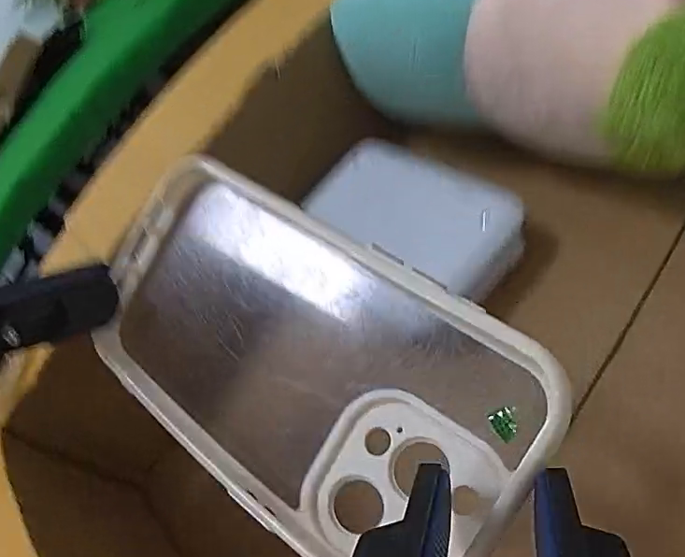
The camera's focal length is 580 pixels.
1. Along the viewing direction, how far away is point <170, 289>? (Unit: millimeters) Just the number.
183
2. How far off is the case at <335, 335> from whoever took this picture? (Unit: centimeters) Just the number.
14.7
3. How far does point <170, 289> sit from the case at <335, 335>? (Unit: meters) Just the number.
0.067
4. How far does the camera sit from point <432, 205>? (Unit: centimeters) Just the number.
22.1
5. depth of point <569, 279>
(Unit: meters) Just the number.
0.199
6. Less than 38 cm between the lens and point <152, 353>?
yes
